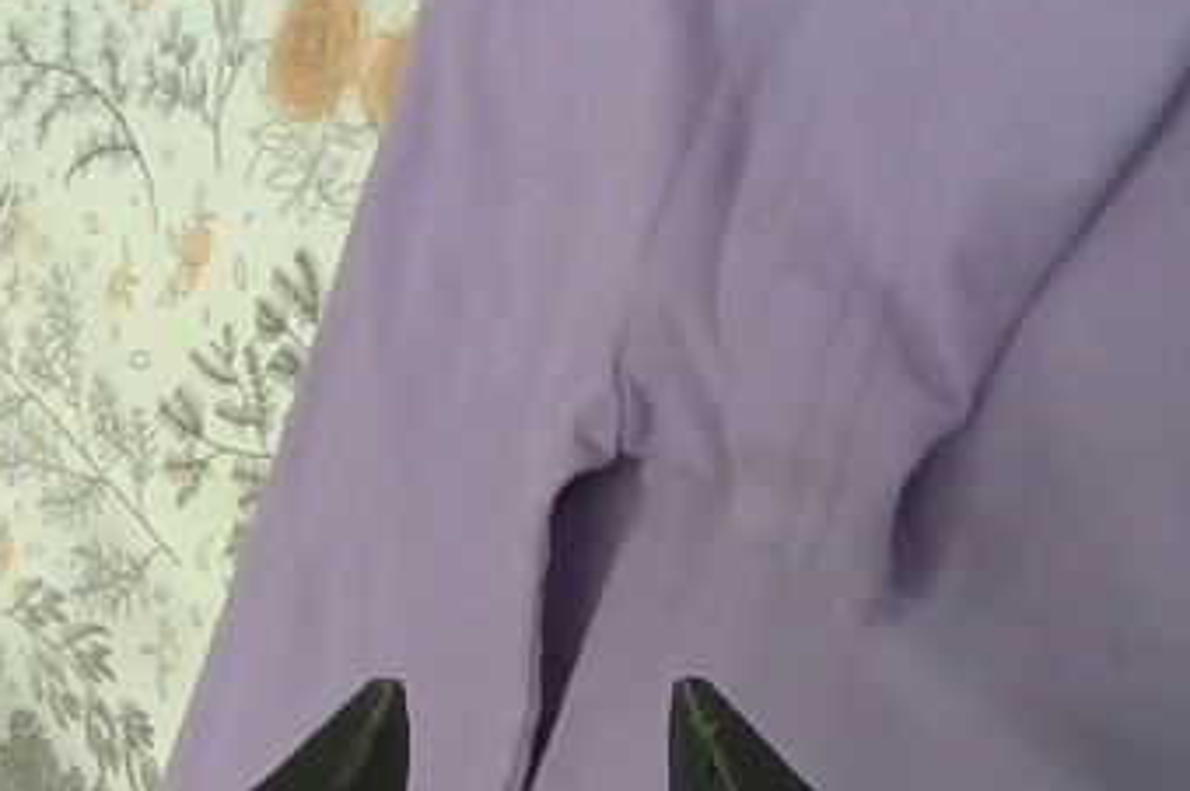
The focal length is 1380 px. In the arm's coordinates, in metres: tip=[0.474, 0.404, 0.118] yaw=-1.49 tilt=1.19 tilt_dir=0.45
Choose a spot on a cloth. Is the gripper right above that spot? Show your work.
Cloth: at (1030, 271)
Going straight down, the gripper lands at: (945, 728)
Gap right in the image ≈ 0.019 m
Gap up in the image ≈ 0.072 m
Image right, in the arm's axes = (cos(yaw), sin(yaw)) = (cos(-1.49), sin(-1.49)) = (0.081, -0.997)
Image up, in the arm's axes = (-sin(yaw), cos(yaw)) = (0.997, 0.081)
Move = gap right × image right + gap up × image up = 0.019 × (0.081, -0.997) + 0.072 × (0.997, 0.081) = (0.073, -0.013) m
Target = tip + move = (0.474, 0.404) + (0.073, -0.013) = (0.547, 0.391) m
Length of the move = √(0.073² + (-0.013)²) = 0.074 m
Lined up (within 0.02 m)? 0.074 ≥ 0.02, so no
